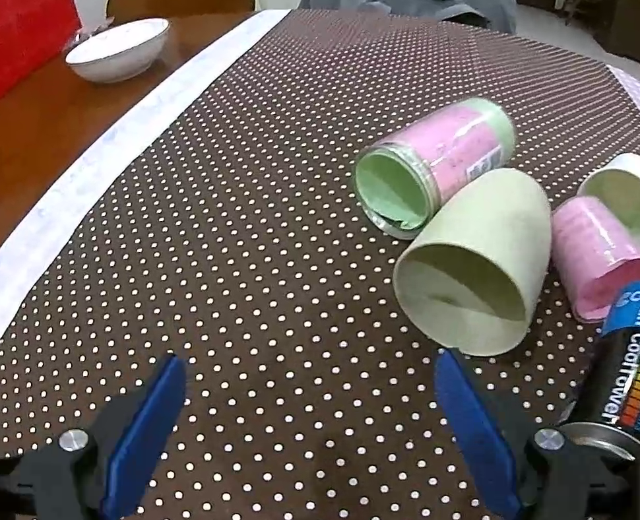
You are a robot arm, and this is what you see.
**Question:** What's the camera's distance to the spot at pixel (x=22, y=280)? Roughly is fine.
**Answer:** ~26 cm

**Question:** For the log: distance between the spot at pixel (x=631, y=61) and the spot at pixel (x=22, y=280)? Roughly is fine.
**Answer:** ~440 cm

**Question:** Which of these is closer to the viewer: the spot at pixel (x=600, y=57) or the spot at pixel (x=159, y=305)?
**Answer:** the spot at pixel (x=159, y=305)

